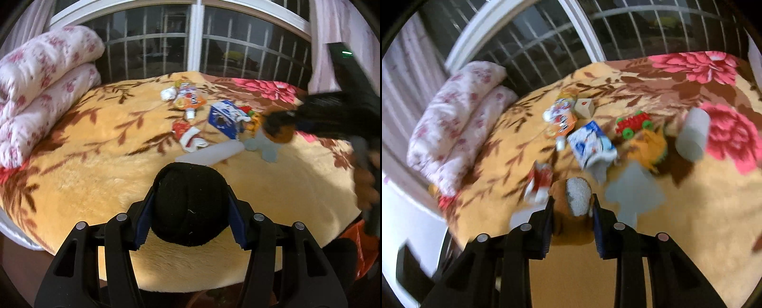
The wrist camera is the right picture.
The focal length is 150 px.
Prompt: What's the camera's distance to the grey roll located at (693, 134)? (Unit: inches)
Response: around 5.7in

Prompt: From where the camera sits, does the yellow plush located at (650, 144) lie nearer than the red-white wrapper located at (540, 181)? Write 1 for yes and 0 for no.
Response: 1

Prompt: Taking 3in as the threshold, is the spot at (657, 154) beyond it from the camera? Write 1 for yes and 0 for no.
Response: 1

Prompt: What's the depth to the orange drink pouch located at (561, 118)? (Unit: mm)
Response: around 286mm

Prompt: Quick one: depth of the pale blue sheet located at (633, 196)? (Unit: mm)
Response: around 172mm

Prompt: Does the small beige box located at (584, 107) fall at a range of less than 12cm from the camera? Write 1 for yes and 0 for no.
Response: 0

